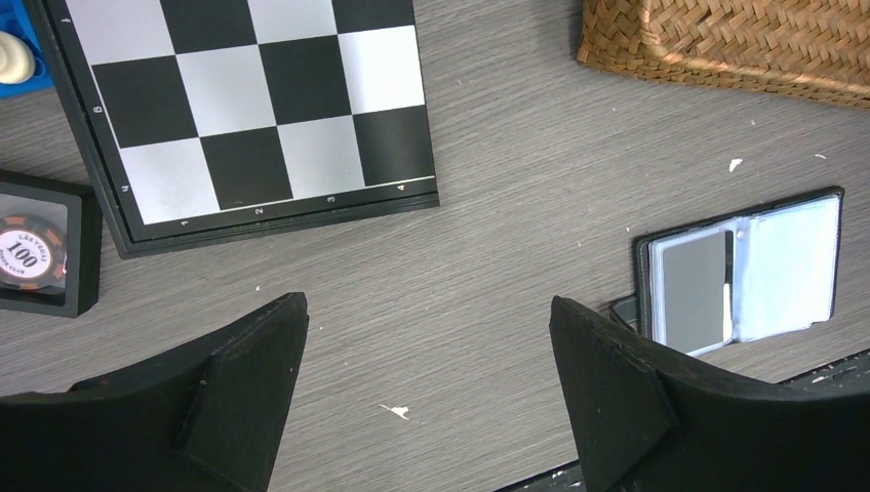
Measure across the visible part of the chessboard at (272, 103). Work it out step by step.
True size ≈ 15.8 cm
Endpoints: (73, 129), (421, 84)
Size in the image = √((421 − 73)² + (129 − 84)²) = 351 px
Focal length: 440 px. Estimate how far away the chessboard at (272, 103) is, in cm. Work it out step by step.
Distance from the camera = focal length × true size ÷ size in the image = 440 × 15.8 ÷ 351 = 19.8 cm
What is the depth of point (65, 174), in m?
0.234
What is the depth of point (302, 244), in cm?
26.5
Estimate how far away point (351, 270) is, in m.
0.274
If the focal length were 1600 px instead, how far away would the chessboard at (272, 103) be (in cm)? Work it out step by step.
Distance from the camera = focal length × true size ÷ size in the image = 1600 × 15.8 ÷ 351 = 72.0 cm
